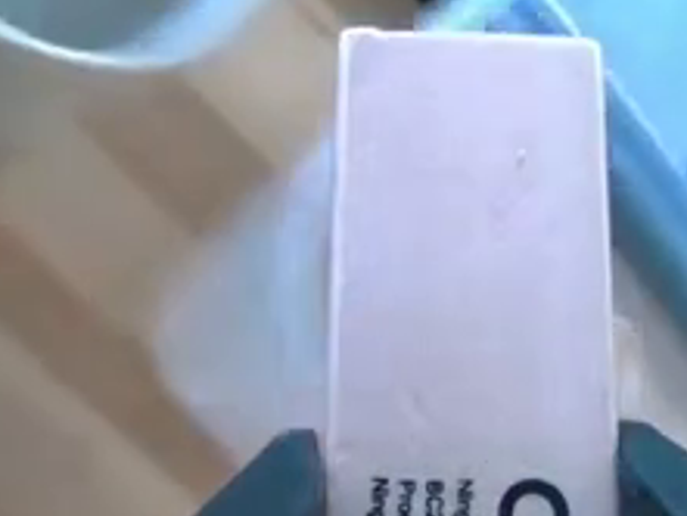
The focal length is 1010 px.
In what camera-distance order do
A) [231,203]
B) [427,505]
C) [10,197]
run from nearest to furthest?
1. [427,505]
2. [10,197]
3. [231,203]

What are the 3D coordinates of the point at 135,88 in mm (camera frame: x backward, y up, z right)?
(-237, 39, -48)

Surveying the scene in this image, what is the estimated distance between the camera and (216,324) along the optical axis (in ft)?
0.779

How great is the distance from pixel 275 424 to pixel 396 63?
14.7cm

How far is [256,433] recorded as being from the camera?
0.237m

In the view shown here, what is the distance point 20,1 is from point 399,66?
0.143 metres

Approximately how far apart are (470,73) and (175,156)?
0.143 metres

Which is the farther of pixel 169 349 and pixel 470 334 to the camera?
pixel 169 349

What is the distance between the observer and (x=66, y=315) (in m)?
0.218

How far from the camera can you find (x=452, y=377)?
0.315 feet

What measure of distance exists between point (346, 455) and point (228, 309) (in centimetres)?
14.9

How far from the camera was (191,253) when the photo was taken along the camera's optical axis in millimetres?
237

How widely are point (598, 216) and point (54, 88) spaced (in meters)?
0.157

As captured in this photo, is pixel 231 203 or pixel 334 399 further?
pixel 231 203

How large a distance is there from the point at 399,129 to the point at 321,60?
15.7 cm

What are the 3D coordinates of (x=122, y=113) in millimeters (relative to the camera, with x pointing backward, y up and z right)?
(-235, 33, -51)

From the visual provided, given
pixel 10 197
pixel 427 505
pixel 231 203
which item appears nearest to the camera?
pixel 427 505

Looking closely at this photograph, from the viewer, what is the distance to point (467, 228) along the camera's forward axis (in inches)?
3.98

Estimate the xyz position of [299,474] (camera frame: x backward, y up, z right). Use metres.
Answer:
(-0.093, -0.020, -0.004)

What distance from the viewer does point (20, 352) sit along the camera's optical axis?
0.211 meters

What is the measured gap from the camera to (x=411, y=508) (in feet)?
0.301

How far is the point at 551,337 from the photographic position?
0.097 m
